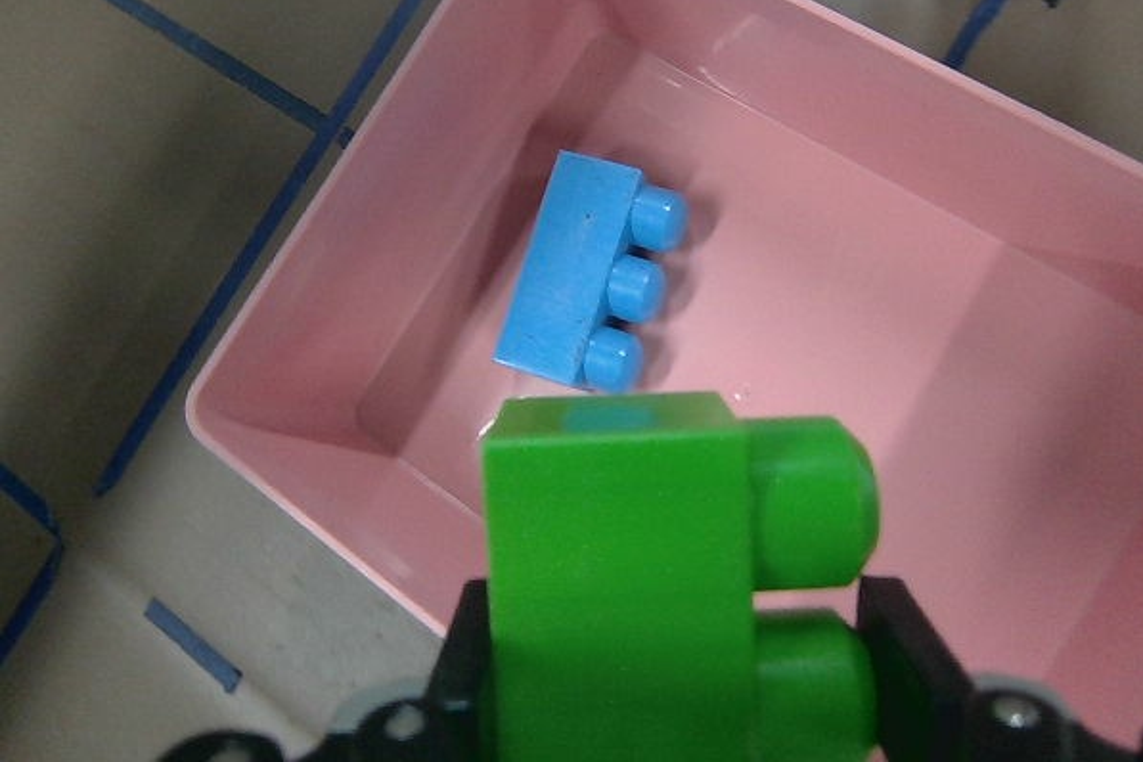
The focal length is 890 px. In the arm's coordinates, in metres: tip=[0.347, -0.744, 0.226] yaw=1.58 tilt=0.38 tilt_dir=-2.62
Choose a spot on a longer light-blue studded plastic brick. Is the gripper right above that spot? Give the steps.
Longer light-blue studded plastic brick: at (584, 278)
Going straight down, the gripper lands at: (684, 629)
Gap right in the picture ≈ -0.062 m
Gap up in the picture ≈ 0.117 m
Picture right, in the arm's axes = (cos(yaw), sin(yaw)) = (cos(1.58), sin(1.58)) = (-0.009, 1.000)
Picture up, in the arm's axes = (-sin(yaw), cos(yaw)) = (-1.000, -0.009)
Move = gap right * picture right + gap up * picture up = -0.062 * (-0.009, 1.000) + 0.117 * (-1.000, -0.009) = (-0.116, -0.063) m
New position = tip + move = (0.347, -0.744) + (-0.116, -0.063) = (0.231, -0.807) m
Distance to move = sqrt((-0.116)^2 + (-0.063)^2) = 0.132 m
Lined up (within 0.02 m)? 0.132 >= 0.02, so no
